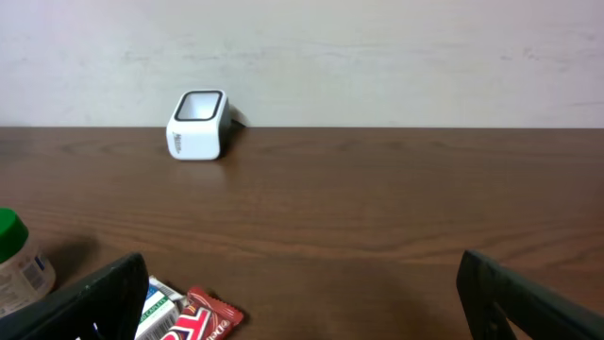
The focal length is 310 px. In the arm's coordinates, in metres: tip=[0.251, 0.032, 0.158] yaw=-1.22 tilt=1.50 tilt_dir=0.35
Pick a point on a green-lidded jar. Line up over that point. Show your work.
Green-lidded jar: at (25, 268)
Spot straight below the gripper: below the picture
Offset right in the picture ≈ -0.250 m
Offset up in the picture ≈ 0.126 m
Picture right, in the arm's axes = (cos(yaw), sin(yaw)) = (cos(-1.22), sin(-1.22)) = (0.344, -0.939)
Picture up, in the arm's axes = (-sin(yaw), cos(yaw)) = (0.939, 0.344)
Move = offset right × picture right + offset up × picture up = -0.250 × (0.344, -0.939) + 0.126 × (0.939, 0.344) = (0.032, 0.278) m
Target = tip + move = (0.251, 0.032) + (0.032, 0.278) = (0.283, 0.310) m
Distance to move = √(0.032² + 0.278²) = 0.280 m
Lined up before the move (within 0.02 m)? 0.280 ≥ 0.02, so no
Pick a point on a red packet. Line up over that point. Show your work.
Red packet: at (209, 319)
Spot straight below the gripper: below the picture
Offset right in the picture ≈ -0.078 m
Offset up in the picture ≈ 0.081 m
Picture right, in the arm's axes = (cos(yaw), sin(yaw)) = (cos(-1.22), sin(-1.22)) = (0.344, -0.939)
Picture up, in the arm's axes = (-sin(yaw), cos(yaw)) = (0.939, 0.344)
Move = offset right × picture right + offset up × picture up = -0.078 × (0.344, -0.939) + 0.081 × (0.939, 0.344) = (0.049, 0.101) m
Target = tip + move = (0.251, 0.032) + (0.049, 0.101) = (0.300, 0.133) m
Distance to move = √(0.049² + 0.101²) = 0.112 m
Lined up before the move (within 0.02 m)? 0.112 ≥ 0.02, so no
